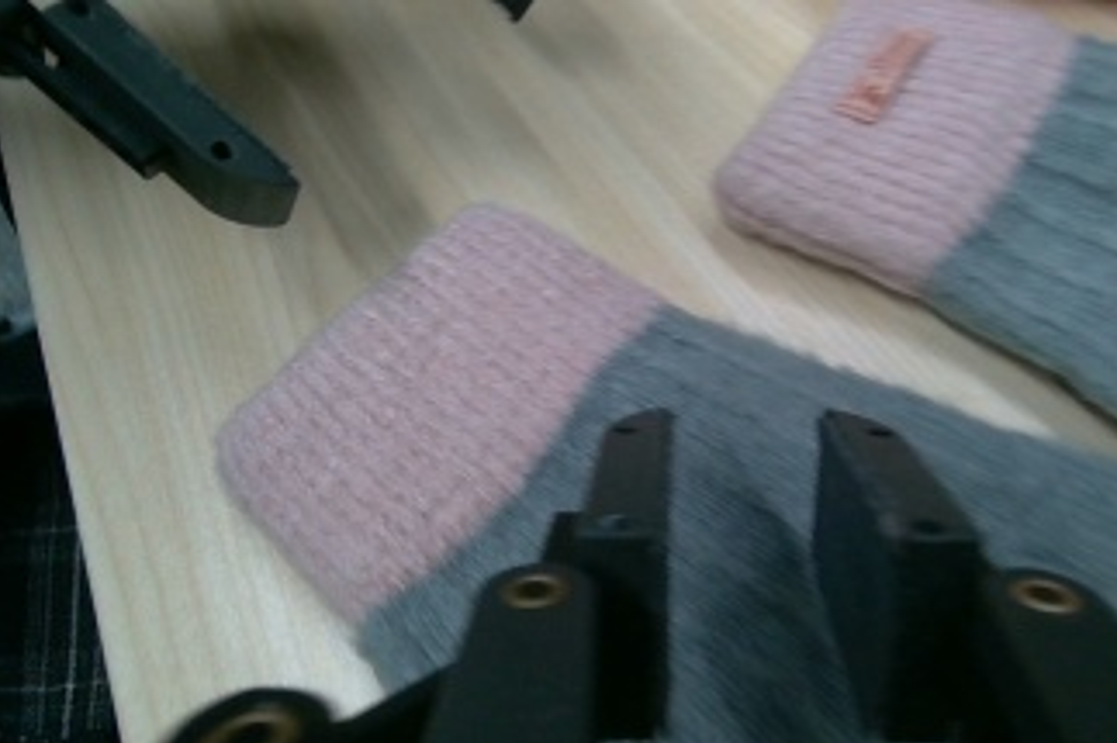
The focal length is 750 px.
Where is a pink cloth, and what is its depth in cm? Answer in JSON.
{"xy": [409, 399], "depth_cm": 13.8}
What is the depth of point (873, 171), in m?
0.150
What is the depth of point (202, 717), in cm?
6.0
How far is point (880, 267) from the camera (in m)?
0.148
